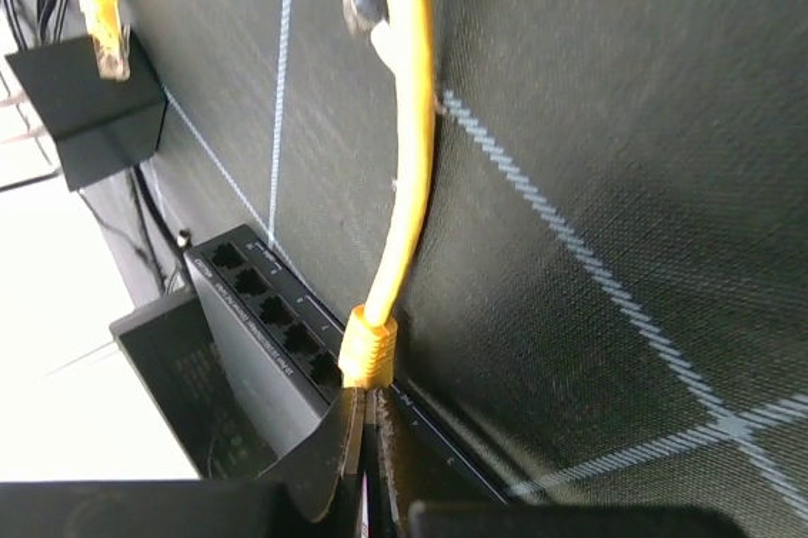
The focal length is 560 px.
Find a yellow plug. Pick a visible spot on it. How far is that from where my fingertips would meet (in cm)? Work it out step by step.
Where the fingertips would meet: at (365, 398), depth ≈ 14.9 cm
Yellow plug: at (369, 346), depth ≈ 13.3 cm
Forward = object depth - fingertip depth = 13.3 - 14.9 = -1.6 cm
Right of the fingertips ≈ 0.1 cm
Down from the fingertips ≈ -1.4 cm
Distance = √(forward² + right² + down²) = √((-1.6)² + 0.1² + (-1.4)²) = 2.1 cm
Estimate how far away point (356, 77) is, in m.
0.107
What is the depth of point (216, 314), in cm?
19.9
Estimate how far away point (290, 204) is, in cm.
16.3
